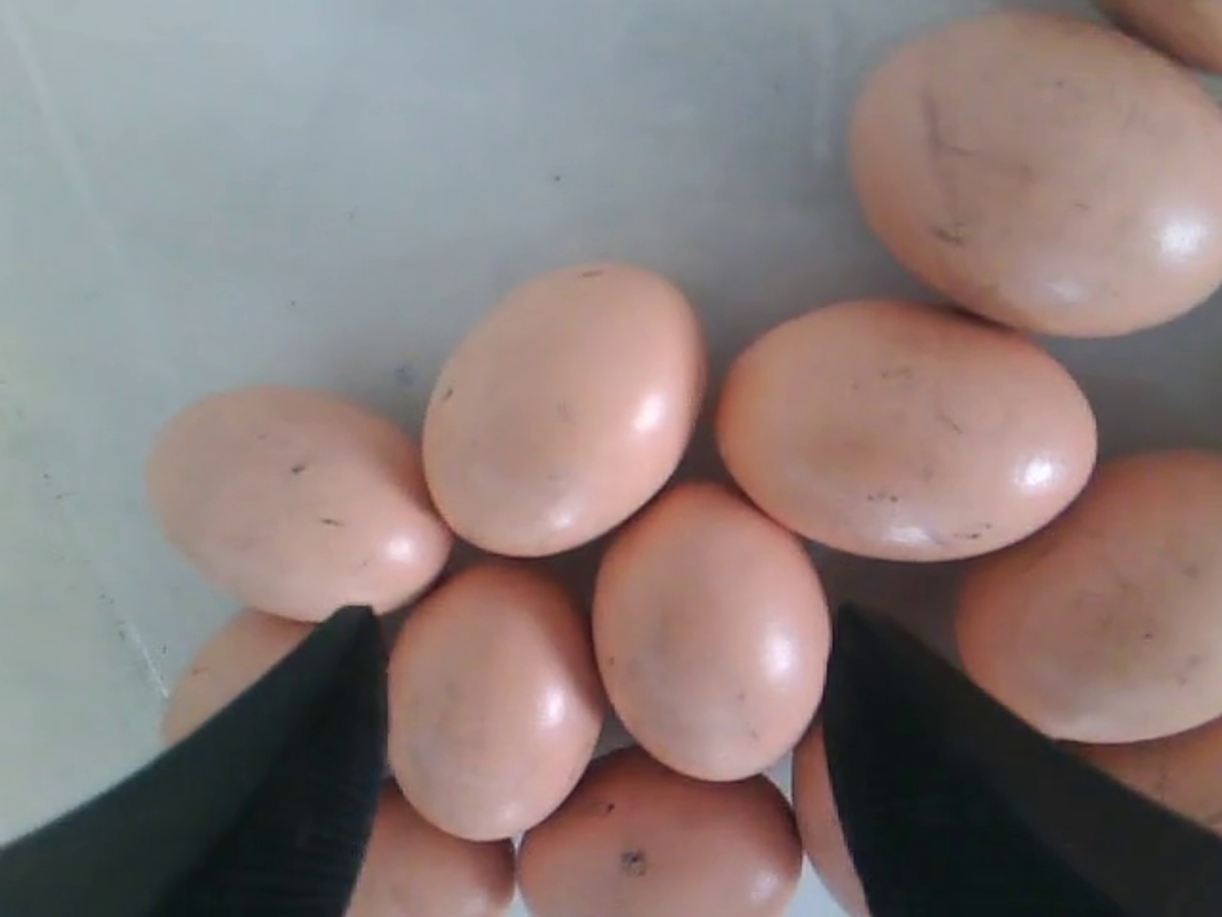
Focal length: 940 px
the brown egg at (902,430) breadth	1.5 in
camera-to-brown egg at (902,430) distance	5.4 in
the brown egg at (902,430) longest dimension	2.2 in
